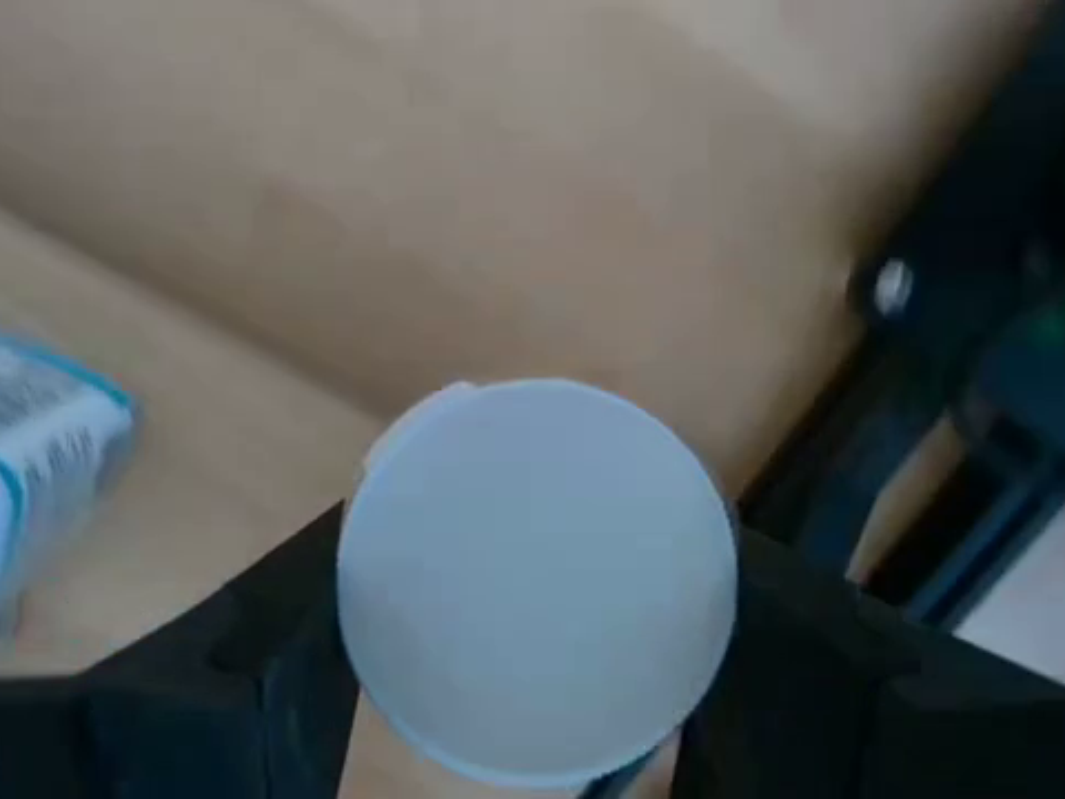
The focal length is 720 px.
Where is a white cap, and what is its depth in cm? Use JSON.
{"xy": [535, 584], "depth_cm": 7.7}
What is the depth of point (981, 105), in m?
0.199
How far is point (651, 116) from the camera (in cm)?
20.0
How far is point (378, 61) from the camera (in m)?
0.195
